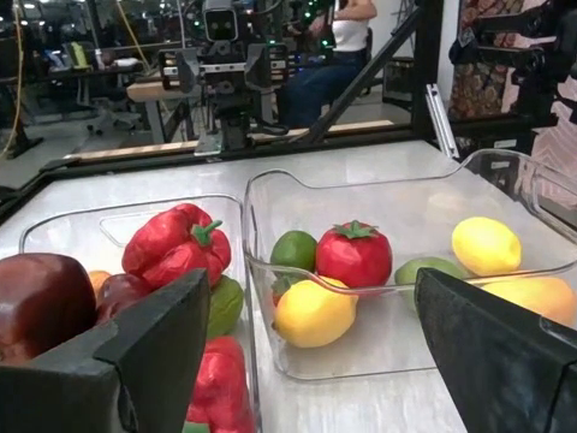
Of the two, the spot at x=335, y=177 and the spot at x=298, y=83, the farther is the spot at x=298, y=83.
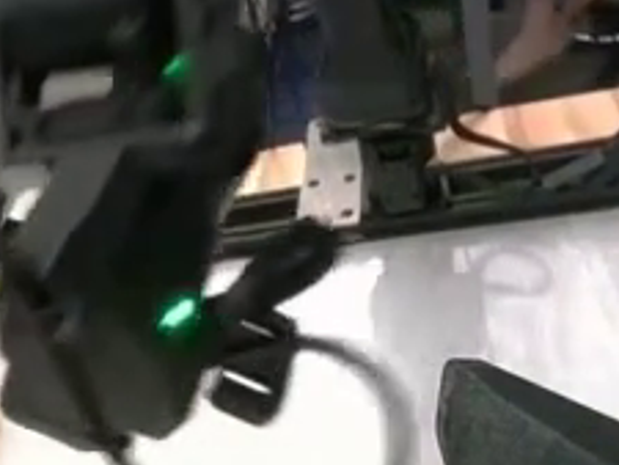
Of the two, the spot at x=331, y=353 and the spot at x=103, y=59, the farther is the spot at x=331, y=353.
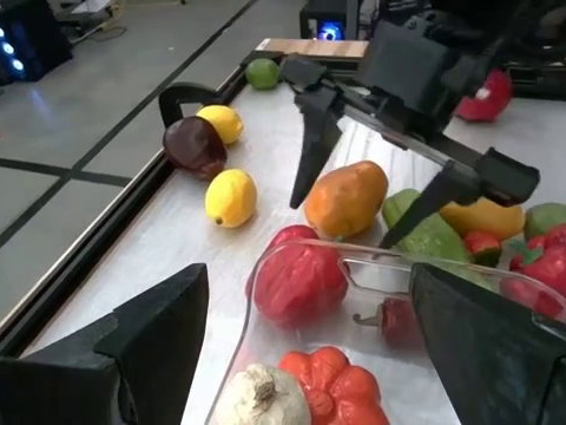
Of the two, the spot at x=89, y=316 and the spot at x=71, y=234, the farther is the spot at x=71, y=234.
